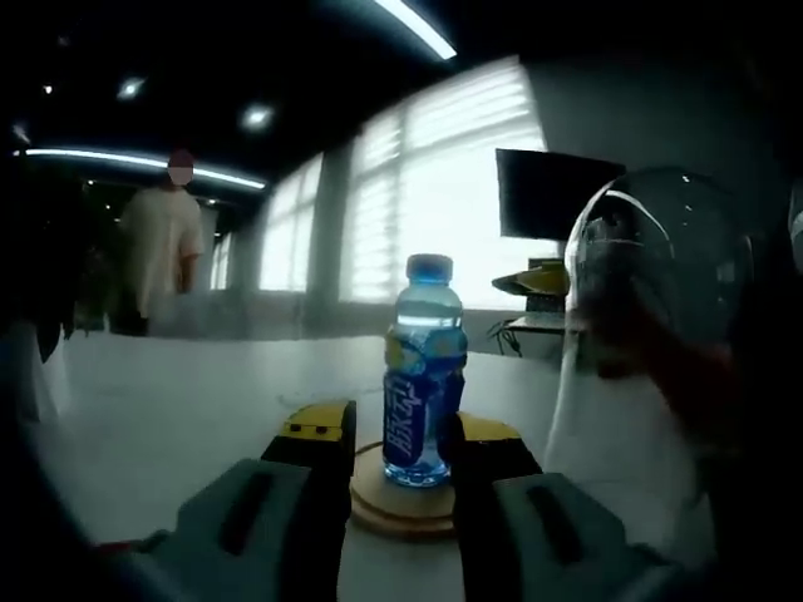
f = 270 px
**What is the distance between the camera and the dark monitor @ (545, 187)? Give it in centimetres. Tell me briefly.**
The range from the camera to the dark monitor @ (545, 187) is 87.9 centimetres.

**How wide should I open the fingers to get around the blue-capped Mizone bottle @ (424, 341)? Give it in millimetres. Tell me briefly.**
For the blue-capped Mizone bottle @ (424, 341), the width is 60 millimetres.

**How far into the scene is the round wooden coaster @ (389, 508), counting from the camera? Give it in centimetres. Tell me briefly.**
The camera sees the round wooden coaster @ (389, 508) at a depth of 16.5 centimetres.

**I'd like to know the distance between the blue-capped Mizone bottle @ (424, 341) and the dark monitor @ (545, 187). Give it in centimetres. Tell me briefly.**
The blue-capped Mizone bottle @ (424, 341) and the dark monitor @ (545, 187) are 96.4 centimetres apart.

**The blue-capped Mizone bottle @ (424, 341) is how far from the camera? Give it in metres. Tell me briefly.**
The z-distance from the camera to the blue-capped Mizone bottle @ (424, 341) is 0.197 metres.

